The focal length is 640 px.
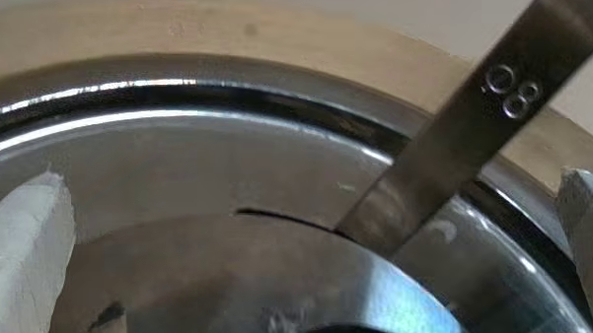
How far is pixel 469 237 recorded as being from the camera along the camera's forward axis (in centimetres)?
16.4

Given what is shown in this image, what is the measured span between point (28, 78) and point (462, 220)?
0.376 ft

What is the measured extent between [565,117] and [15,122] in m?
0.151

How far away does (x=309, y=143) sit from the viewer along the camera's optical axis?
0.550 feet

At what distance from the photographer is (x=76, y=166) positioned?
151 millimetres

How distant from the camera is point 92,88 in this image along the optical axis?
0.517 ft

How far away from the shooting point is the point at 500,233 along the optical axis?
16.5 cm

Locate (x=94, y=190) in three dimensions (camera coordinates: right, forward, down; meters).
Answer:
(-0.048, 0.148, 0.006)

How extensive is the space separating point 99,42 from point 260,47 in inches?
1.67

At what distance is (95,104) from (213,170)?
0.034 meters

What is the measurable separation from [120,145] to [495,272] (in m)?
0.098

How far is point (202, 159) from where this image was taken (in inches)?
6.27

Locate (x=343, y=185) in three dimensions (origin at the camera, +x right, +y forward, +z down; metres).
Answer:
(0.012, 0.166, 0.005)

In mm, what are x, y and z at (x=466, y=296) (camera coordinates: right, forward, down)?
(41, 156, 32)

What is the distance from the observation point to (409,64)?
0.184 m

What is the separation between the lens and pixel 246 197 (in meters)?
0.159

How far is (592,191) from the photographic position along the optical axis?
12.2cm

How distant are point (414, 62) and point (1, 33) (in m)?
0.110
